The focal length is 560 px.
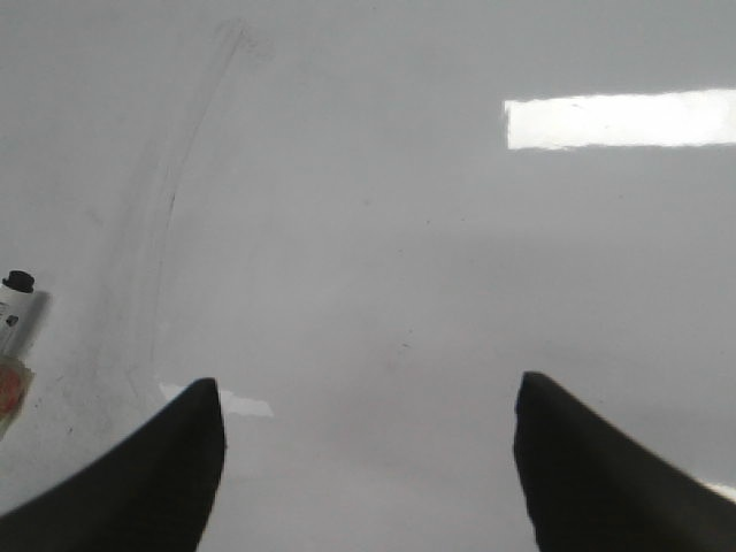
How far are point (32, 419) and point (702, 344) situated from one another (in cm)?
33.7

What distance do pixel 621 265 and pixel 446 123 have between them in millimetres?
103

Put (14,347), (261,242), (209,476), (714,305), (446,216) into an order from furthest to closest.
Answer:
(14,347), (261,242), (446,216), (714,305), (209,476)

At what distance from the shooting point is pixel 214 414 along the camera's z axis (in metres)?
0.11

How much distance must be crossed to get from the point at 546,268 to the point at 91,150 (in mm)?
275

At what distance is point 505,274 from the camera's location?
0.820 ft

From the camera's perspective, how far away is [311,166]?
292mm

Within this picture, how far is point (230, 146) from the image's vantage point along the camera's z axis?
1.018ft

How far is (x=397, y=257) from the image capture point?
0.27 meters

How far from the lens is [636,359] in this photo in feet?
0.75

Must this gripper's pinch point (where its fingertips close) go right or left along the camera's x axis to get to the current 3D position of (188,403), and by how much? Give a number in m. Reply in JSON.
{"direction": "left", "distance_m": 0.033}

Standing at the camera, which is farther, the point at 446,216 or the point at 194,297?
the point at 194,297

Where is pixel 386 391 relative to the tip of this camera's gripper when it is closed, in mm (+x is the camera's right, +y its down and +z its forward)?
(6, 26, 138)

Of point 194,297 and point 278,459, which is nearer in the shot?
point 278,459

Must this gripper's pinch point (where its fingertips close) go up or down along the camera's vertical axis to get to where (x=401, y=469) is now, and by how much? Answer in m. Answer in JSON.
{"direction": "down", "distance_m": 0.060}

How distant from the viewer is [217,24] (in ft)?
1.08

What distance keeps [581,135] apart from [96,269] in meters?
0.27

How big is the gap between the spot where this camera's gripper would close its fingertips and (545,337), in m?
0.14

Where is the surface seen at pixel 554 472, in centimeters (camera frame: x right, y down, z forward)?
(3.1, 3.5, 9.6)

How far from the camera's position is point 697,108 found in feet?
0.78

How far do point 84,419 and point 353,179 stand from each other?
194 mm

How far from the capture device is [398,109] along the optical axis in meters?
0.28

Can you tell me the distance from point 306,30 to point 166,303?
0.17 m

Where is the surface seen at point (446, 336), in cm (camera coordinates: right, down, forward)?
(3.3, 3.3, 25.2)

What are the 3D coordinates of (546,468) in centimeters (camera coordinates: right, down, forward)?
(3.0, 3.6, 9.9)

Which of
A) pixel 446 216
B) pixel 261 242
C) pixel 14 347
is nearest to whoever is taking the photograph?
pixel 446 216

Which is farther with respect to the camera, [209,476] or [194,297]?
[194,297]
